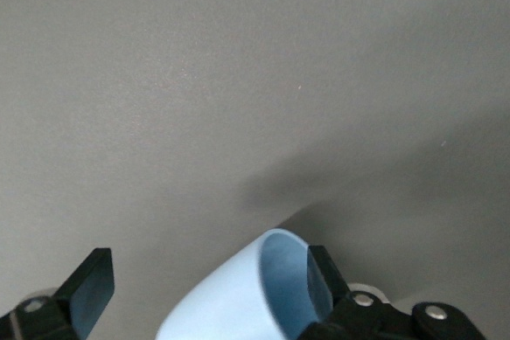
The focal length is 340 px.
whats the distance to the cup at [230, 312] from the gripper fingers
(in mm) 21
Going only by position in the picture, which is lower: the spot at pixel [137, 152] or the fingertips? the fingertips
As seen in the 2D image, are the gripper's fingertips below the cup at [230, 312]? no
